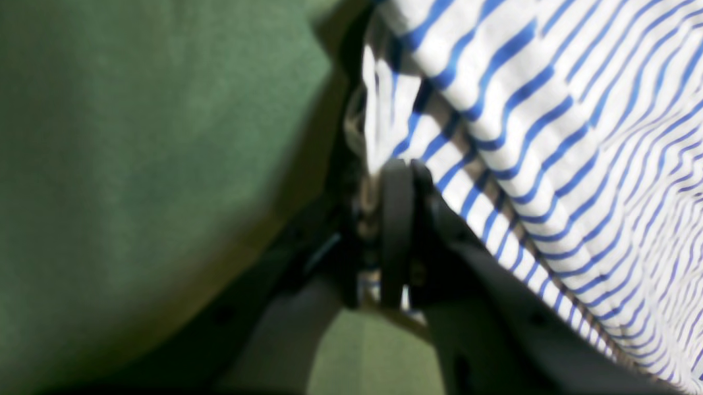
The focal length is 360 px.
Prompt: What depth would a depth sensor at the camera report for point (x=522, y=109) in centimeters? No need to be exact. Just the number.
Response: 14

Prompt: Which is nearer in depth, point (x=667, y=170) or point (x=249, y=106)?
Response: point (x=249, y=106)

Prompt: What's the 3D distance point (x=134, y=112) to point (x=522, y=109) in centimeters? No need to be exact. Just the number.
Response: 14

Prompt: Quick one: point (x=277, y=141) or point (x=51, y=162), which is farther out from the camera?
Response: point (x=277, y=141)

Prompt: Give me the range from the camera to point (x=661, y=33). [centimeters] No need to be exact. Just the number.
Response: 21

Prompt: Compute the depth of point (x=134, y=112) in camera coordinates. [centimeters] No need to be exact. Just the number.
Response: 10

